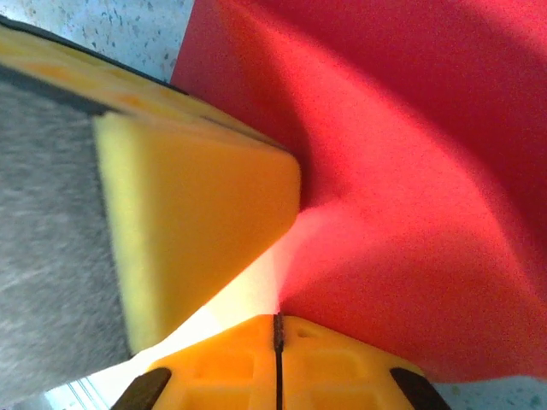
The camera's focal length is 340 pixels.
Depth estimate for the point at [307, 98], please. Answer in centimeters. Its depth is about 7.1 cm.
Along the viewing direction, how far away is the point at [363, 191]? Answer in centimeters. Looks like 6.8 cm.
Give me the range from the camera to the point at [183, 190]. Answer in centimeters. 4.6 cm.
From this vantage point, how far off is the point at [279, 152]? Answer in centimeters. Roughly 6.1 cm from the viewpoint.
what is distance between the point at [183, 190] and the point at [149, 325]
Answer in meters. I get 0.021 m.
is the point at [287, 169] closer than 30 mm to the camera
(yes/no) No.
